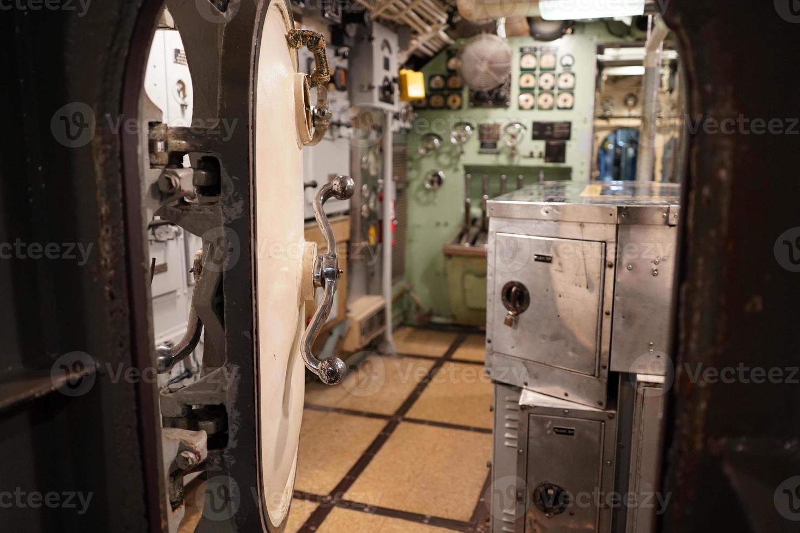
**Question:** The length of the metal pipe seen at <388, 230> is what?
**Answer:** 118.5 cm

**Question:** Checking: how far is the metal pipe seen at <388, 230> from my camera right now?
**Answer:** 421.2 cm

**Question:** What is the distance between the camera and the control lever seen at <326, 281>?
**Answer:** 174.3 cm

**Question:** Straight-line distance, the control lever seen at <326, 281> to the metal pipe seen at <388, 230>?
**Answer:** 248.0 cm

